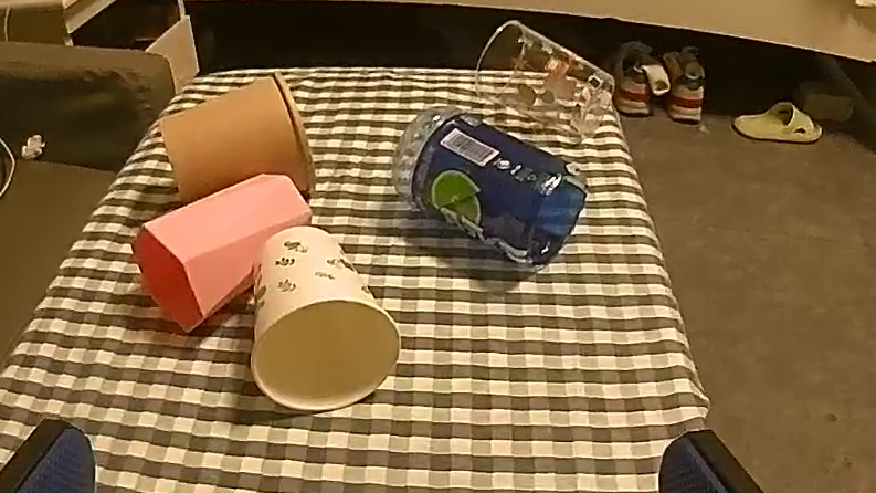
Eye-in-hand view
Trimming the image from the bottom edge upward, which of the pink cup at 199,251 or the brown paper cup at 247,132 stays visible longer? The brown paper cup.
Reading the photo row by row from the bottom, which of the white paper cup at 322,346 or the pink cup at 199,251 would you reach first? The white paper cup.
